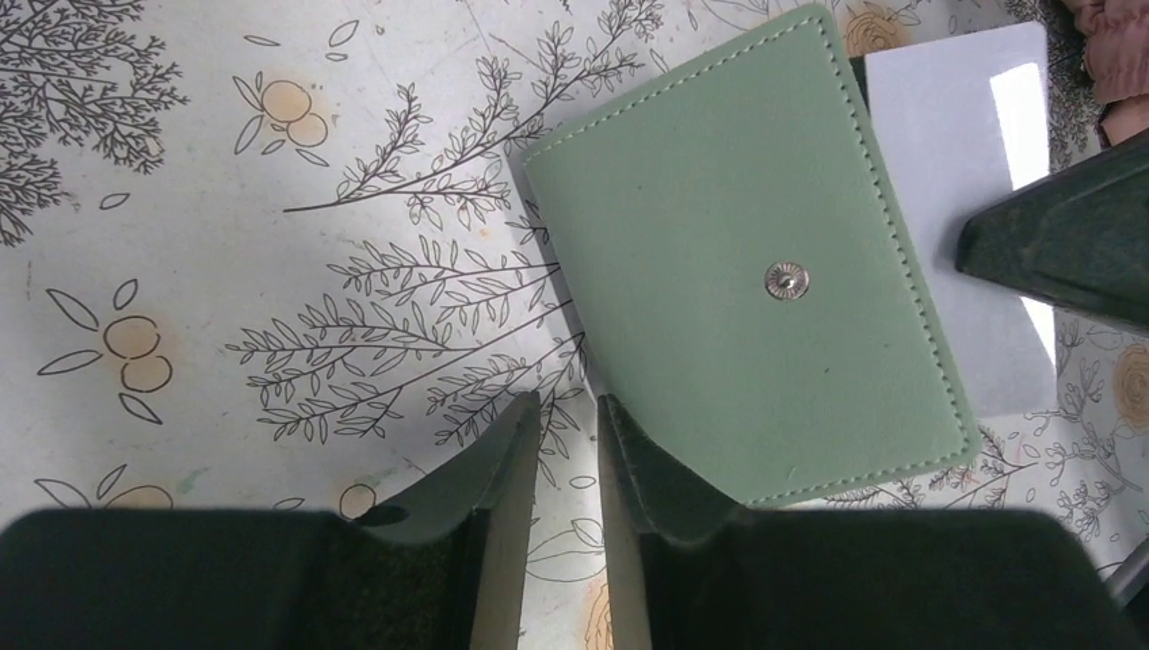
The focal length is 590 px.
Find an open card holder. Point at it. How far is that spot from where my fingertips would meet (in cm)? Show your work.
Where the fingertips would meet: at (568, 404), depth ≈ 14.9 cm
Open card holder: at (737, 257), depth ≈ 12.7 cm
Forward = object depth − fingertip depth = 12.7 − 14.9 = -2.2 cm
Right of the fingertips ≈ 3.7 cm
Down from the fingertips ≈ -3.5 cm
Straight-line distance = √(forward² + right² + down²) = √((-2.2)² + 3.7² + (-3.5)²) = 5.5 cm
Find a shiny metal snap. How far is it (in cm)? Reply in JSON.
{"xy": [785, 280], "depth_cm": 12.4}
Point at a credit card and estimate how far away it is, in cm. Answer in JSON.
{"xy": [955, 176], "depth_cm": 12.7}
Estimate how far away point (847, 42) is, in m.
0.199
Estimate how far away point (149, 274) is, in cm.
12.1
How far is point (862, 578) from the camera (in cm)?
3.1
